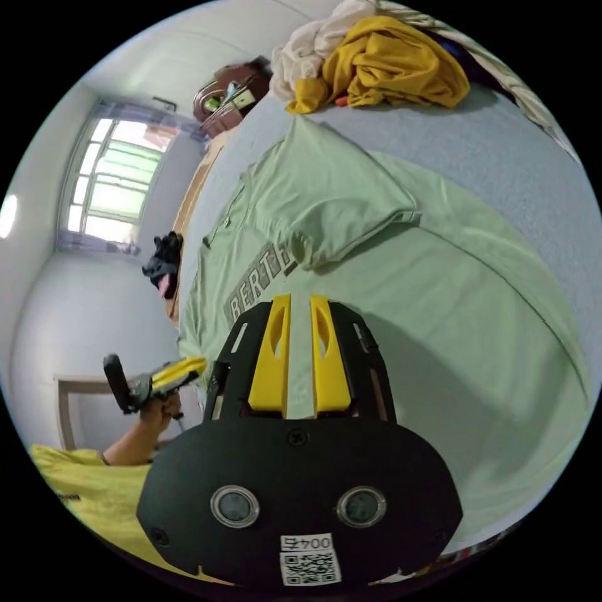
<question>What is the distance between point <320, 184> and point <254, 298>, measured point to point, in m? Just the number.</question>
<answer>0.227</answer>
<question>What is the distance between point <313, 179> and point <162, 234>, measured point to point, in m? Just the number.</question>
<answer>3.906</answer>
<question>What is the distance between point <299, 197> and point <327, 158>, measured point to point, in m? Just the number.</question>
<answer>0.081</answer>
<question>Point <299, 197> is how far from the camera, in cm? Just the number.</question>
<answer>26.3</answer>
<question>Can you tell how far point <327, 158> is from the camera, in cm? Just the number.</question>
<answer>22.7</answer>
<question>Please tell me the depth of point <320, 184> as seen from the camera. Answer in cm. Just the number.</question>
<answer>23.4</answer>
